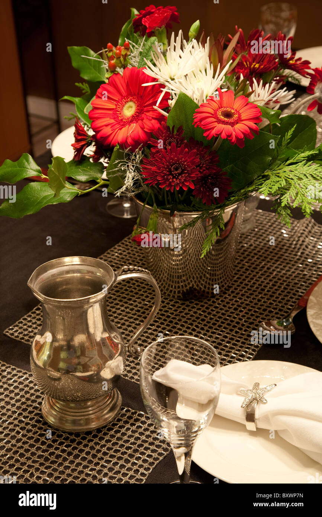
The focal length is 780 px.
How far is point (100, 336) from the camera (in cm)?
84.7
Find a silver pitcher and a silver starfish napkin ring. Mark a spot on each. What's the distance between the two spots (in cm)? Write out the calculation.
Silver pitcher: at (80, 342), depth ≈ 83.4 cm
Silver starfish napkin ring: at (253, 401), depth ≈ 84.9 cm
Difference across the image ≈ 19.8 cm
Depth difference = 84.9 - 83.4 = 1.5 cm
Straight-line distance = sqrt(difference across the image^2 + depth difference^2) = sqrt(19.8^2 + 1.5^2) = 19.9 cm
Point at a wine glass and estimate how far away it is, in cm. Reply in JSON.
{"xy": [180, 392], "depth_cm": 74.2}
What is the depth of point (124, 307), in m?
1.073
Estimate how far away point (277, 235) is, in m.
1.243
